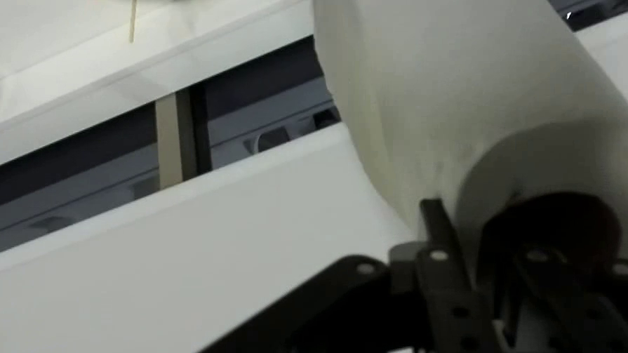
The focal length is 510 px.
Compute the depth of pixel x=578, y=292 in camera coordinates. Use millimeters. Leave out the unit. 102
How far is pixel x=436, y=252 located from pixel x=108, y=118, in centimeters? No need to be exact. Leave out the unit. 101
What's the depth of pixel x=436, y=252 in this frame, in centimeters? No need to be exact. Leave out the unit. 13
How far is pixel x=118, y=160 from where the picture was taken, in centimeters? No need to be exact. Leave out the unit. 115
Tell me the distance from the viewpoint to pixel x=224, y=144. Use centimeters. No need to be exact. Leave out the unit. 108
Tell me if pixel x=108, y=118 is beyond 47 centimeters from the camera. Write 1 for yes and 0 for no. 1
